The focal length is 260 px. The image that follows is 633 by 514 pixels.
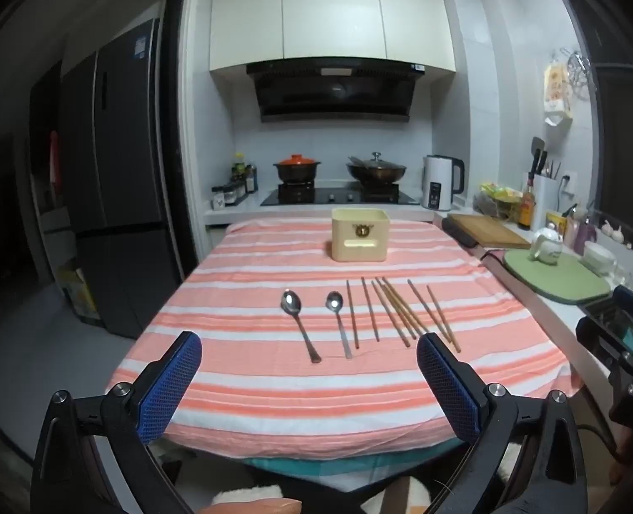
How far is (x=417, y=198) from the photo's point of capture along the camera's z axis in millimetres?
1277

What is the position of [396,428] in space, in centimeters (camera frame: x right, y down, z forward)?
(10.5, 22.0, 26.7)

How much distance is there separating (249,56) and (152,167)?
2.320 feet

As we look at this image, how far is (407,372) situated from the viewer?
0.36m

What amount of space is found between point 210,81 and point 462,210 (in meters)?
1.40

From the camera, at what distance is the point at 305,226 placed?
1.01m

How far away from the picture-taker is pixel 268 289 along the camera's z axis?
60.2 cm

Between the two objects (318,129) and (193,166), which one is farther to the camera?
(318,129)

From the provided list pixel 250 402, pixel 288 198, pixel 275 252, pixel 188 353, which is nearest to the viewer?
pixel 188 353

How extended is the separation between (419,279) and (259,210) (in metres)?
0.73

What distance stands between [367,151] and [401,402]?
1480 mm

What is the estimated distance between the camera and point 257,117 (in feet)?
4.62

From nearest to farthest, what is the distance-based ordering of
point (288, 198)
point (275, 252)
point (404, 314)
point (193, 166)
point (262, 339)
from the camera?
point (262, 339)
point (404, 314)
point (275, 252)
point (193, 166)
point (288, 198)

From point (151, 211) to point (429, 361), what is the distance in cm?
124.9

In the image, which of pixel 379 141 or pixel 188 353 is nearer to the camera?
pixel 188 353

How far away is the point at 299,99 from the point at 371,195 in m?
0.67

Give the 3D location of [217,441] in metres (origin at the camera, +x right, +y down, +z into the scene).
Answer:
(-0.130, 0.246, 0.260)

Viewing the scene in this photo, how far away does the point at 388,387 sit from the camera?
1.093 feet

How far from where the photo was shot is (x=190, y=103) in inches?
33.24

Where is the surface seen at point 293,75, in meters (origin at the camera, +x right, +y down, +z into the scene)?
(-0.110, -0.948, 1.099)

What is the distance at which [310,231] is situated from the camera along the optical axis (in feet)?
3.21

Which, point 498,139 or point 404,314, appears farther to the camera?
point 498,139

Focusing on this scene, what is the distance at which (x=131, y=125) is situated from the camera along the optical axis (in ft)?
2.75
